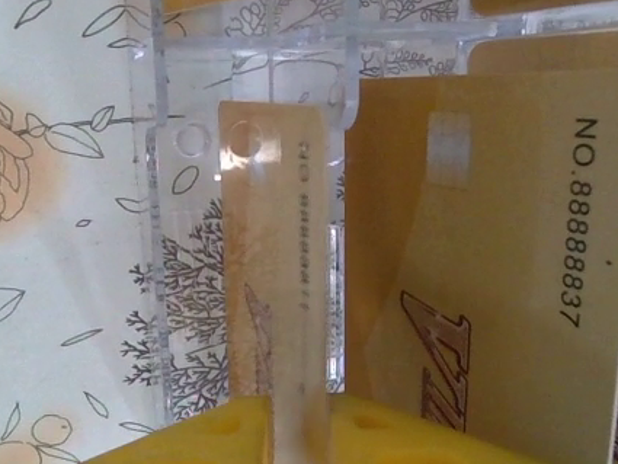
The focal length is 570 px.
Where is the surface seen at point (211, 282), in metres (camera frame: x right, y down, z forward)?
(-0.022, 0.011, 0.129)

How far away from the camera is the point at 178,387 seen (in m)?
0.13

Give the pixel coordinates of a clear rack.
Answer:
(156,147)

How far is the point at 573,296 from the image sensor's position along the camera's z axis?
6.9 cm

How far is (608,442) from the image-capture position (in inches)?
2.67

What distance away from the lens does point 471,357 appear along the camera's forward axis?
0.08m

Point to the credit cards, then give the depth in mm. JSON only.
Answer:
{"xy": [505, 293], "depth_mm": 77}

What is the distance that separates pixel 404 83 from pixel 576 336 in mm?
44

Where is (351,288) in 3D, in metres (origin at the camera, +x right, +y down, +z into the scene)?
(0.008, 0.011, 0.110)

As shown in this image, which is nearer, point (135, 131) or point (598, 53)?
point (598, 53)

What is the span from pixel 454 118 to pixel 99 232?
0.08 m

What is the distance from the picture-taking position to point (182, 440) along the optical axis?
0.246 feet

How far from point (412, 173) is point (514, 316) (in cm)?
2.7

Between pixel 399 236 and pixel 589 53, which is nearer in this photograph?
pixel 589 53

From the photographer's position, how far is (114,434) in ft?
0.44

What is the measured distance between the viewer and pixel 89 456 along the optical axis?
13.3 centimetres

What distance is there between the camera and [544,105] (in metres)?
0.07

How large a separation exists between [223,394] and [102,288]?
38 mm

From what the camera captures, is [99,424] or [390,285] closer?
[390,285]
